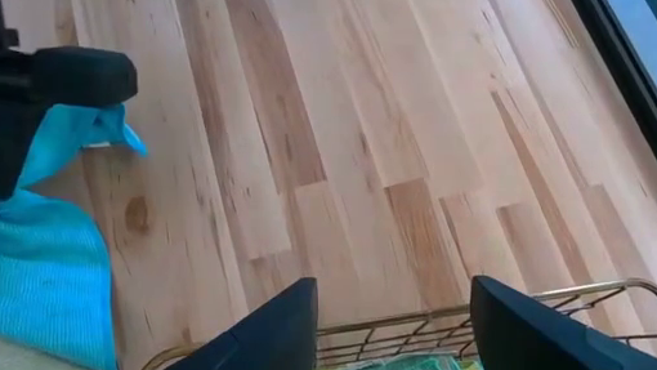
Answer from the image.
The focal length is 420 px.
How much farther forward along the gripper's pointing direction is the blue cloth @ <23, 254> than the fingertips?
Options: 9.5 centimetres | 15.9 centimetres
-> 15.9 centimetres
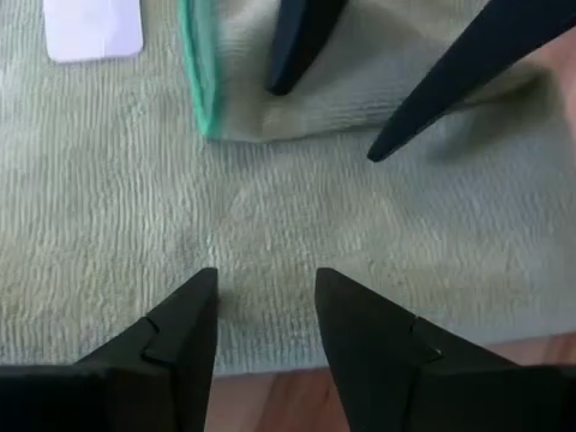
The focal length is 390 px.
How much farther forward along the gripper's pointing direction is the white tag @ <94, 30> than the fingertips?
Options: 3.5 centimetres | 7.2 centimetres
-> 7.2 centimetres
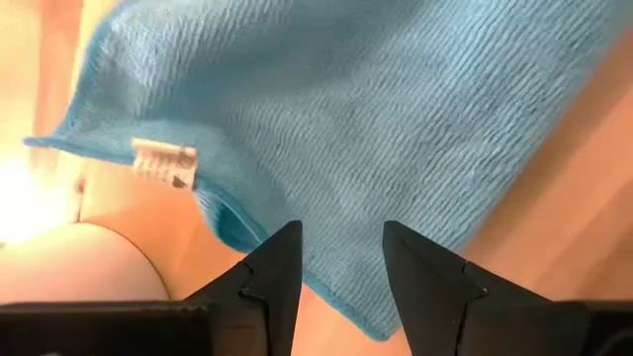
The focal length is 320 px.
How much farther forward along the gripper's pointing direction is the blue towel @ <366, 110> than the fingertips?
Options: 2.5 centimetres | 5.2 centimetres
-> 2.5 centimetres
